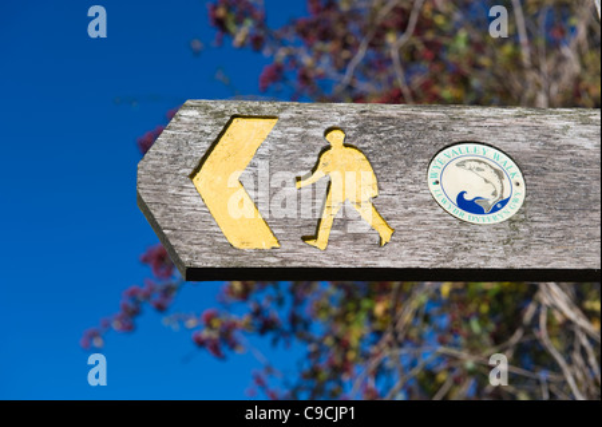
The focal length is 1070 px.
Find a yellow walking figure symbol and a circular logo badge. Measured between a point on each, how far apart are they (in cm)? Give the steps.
Yellow walking figure symbol: at (345, 188), depth ≈ 79.2 cm
Circular logo badge: at (476, 184), depth ≈ 80.6 cm
Gap in the image plane ≈ 9.9 cm
Depth gap = 80.6 - 79.2 = 1.4 cm
Distance = √(gap in the image plane² + depth gap²) = √(9.9² + 1.4²) = 10.0 cm
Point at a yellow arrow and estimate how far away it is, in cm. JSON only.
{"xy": [230, 185], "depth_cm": 77.9}
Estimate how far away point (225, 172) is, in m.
0.784
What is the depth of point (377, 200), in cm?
79.3
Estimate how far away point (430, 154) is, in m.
0.819
